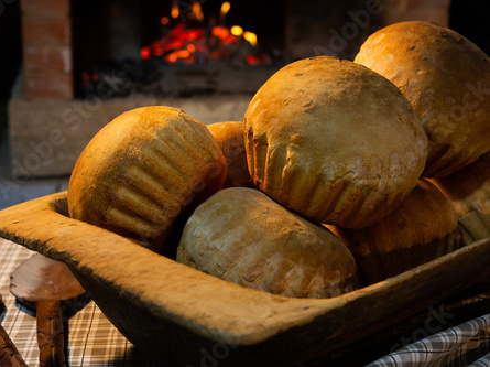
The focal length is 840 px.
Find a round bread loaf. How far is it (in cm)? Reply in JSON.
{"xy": [333, 142], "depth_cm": 86.0}
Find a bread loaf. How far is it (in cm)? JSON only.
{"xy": [264, 247], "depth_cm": 82.5}
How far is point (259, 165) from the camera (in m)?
0.916
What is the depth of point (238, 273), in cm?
82.0
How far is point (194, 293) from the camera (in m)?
0.746
